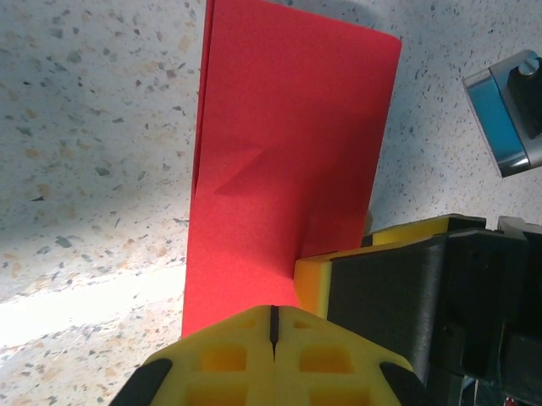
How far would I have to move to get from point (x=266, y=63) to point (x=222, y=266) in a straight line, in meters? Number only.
0.086
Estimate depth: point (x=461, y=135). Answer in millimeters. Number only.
239
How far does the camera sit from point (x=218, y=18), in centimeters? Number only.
11.7
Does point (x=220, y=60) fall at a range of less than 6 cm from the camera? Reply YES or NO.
NO
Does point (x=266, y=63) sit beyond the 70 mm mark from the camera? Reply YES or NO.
YES
